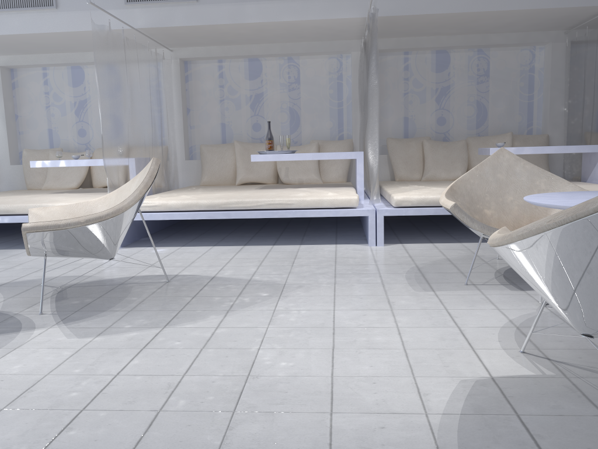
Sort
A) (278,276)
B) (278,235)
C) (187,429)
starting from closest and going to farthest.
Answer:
(187,429) < (278,276) < (278,235)

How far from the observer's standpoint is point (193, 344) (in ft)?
6.94

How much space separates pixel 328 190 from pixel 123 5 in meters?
2.69

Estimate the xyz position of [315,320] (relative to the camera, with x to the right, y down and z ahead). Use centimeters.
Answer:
(7, 44, 237)

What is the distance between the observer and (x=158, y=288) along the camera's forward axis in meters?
3.02

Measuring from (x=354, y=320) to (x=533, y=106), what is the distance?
4.76 metres

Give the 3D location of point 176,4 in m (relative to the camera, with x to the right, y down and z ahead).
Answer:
(-1.18, -2.12, 4.99)

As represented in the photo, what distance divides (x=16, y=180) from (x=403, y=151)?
4715 mm

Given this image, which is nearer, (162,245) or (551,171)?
(162,245)

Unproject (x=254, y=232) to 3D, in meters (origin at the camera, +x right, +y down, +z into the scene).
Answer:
(-0.43, 0.08, 5.05)

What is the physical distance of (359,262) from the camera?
358cm

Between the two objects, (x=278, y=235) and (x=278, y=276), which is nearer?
(x=278, y=276)

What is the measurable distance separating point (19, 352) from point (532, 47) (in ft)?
19.6

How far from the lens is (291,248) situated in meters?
4.17

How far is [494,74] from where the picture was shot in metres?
5.99

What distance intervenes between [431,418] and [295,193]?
10.4 feet

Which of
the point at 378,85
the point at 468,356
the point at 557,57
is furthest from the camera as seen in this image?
the point at 557,57

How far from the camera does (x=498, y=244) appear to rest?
1.58 m

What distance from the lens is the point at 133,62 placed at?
485 centimetres

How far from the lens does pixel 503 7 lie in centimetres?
477

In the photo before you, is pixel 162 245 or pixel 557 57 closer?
pixel 162 245

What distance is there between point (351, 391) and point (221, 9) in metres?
4.30

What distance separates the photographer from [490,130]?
20.0 feet
